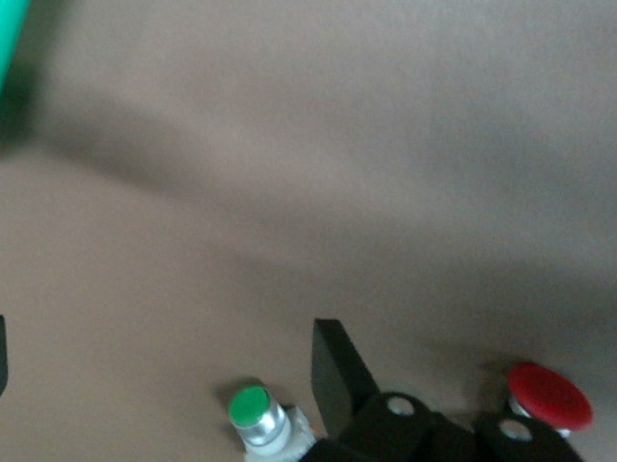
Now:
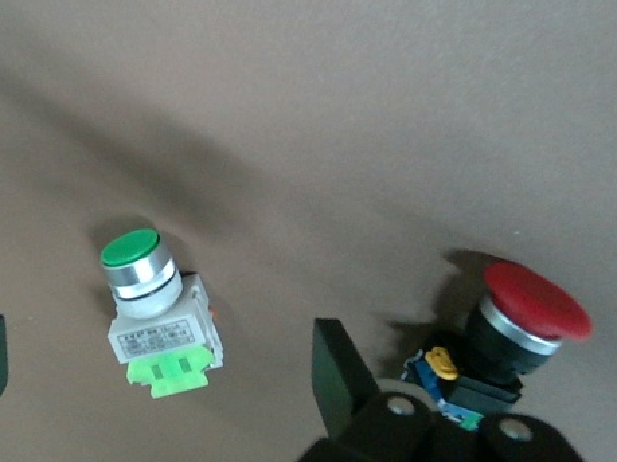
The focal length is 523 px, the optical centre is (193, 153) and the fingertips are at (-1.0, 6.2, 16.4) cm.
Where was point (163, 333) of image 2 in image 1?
out of view
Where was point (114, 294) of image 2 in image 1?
[245, 440]
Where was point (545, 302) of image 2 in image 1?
[554, 399]
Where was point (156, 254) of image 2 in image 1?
[271, 408]
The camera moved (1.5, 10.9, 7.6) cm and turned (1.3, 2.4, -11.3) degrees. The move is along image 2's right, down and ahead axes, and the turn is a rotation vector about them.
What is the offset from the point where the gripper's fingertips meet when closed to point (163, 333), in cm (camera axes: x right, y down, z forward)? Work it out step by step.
Match in image 1: out of view, so can't triangulate
Depth by eye: about 19.8 cm
Right of the camera = (x - centre x) * depth / focal length = (163 - 193) * 19.8 / 523 = -1.1 cm
Down from the camera = (y - centre y) * depth / focal length = (333 - 153) * 19.8 / 523 = 6.8 cm
Offset = (right, down, depth) - fingertips = (-1.1, 6.8, 19.8) - (-1.0, 6.2, 16.4) = (-0.1, 0.6, 3.4) cm
Between the fingers? no
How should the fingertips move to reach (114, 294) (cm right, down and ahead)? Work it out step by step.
Match in image 1: (245, 440)
Lens distortion: small
With the camera's turn undone = (245, 440) rotated by (-1.3, -2.4, 11.3) degrees = (165, 458)
Shift in y = 458 - 294 = 164 px
Pixels from centre = 458 - 153 = 305 px
Depth = (focal length * move down - pixels from centre * move ahead) / shift = (523 * 10.9 - 305 * 7.6) / 164 = (5700.7 - 2318) / 164 = 3382.7 / 164 = 20.6 cm
Right of the camera = (x - centre x) * depth / focal length = (114 - 193) * 20.6 / 523 = -3.1 cm
Down from the camera = (y - centre y) * depth / focal length = (294 - 153) * 20.6 / 523 = 5.6 cm
Offset = (right, down, depth) - fingertips = (-3.1, 5.6, 20.6) - (-1.0, 6.2, 16.4) = (-2.1, -0.6, 4.2) cm
Between the fingers? no
